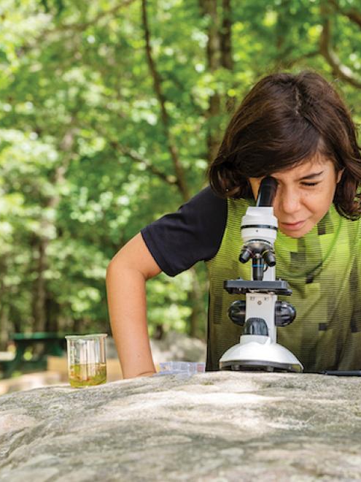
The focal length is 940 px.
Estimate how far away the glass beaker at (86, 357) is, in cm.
292.0
